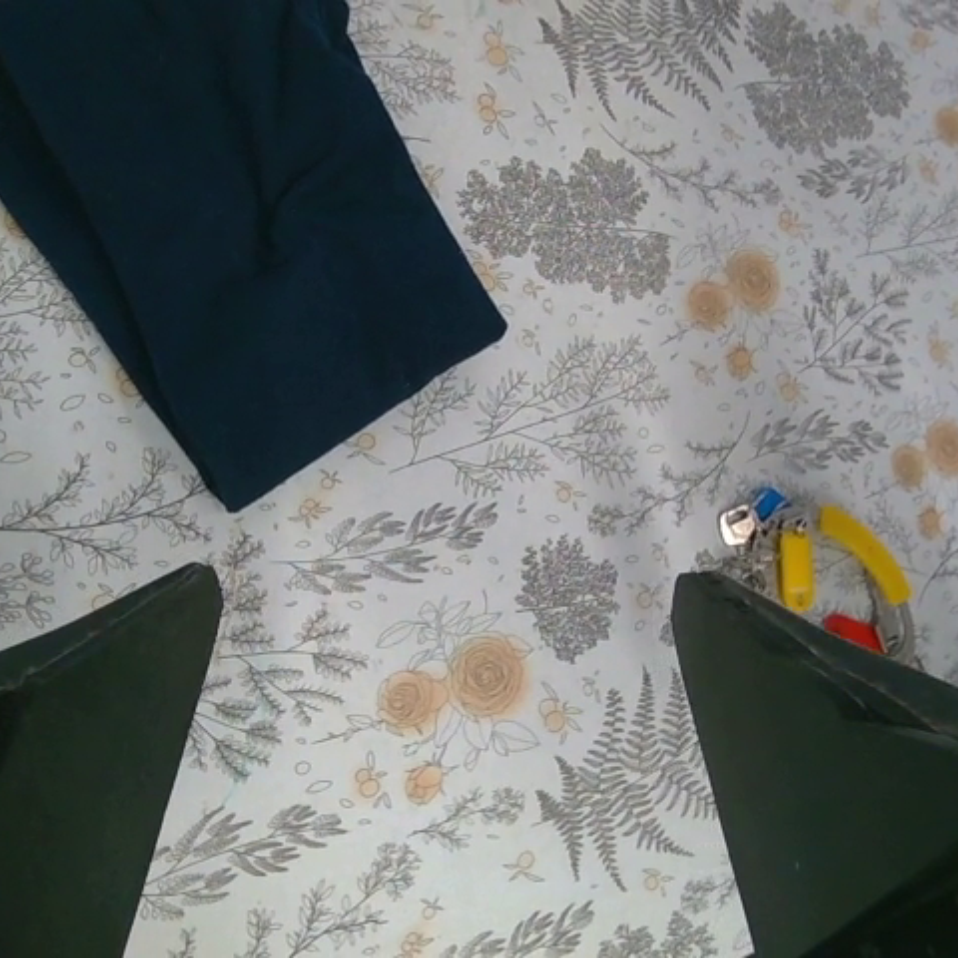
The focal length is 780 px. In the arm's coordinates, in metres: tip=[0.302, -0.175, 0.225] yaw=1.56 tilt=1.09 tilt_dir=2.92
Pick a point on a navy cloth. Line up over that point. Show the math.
Navy cloth: at (198, 158)
Where the gripper would land: (267, 606)
Error right in the picture ~ -0.043 m
Error up in the picture ~ 0.186 m
Picture right, in the arm's axes = (cos(yaw), sin(yaw)) = (cos(1.56), sin(1.56)) = (0.011, 1.000)
Picture up, in the arm's axes = (-sin(yaw), cos(yaw)) = (-1.000, 0.011)
Move = error right * picture right + error up * picture up = -0.043 * (0.011, 1.000) + 0.186 * (-1.000, 0.011) = (-0.186, -0.041) m
Goal = tip + move = (0.302, -0.175) + (-0.186, -0.041) = (0.116, -0.216) m
Distance to move = sqrt((-0.186)**2 + (-0.041)**2) = 0.190 m
Lined up before moving (within 0.02 m)? 0.190 >= 0.02, so no
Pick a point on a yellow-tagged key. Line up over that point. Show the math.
Yellow-tagged key: at (797, 543)
Where the gripper would land: (267, 606)
Error right in the picture ~ 0.291 m
Error up in the picture ~ 0.037 m
Picture right, in the arm's axes = (cos(yaw), sin(yaw)) = (cos(1.56), sin(1.56)) = (0.011, 1.000)
Picture up, in the arm's axes = (-sin(yaw), cos(yaw)) = (-1.000, 0.011)
Move = error right * picture right + error up * picture up = 0.291 * (0.011, 1.000) + 0.037 * (-1.000, 0.011) = (-0.034, 0.291) m
Goal = tip + move = (0.302, -0.175) + (-0.034, 0.291) = (0.268, 0.116) m
Distance to move = sqrt((-0.034)**2 + 0.291**2) = 0.293 m
Lined up before moving (within 0.02 m)? 0.293 >= 0.02, so no
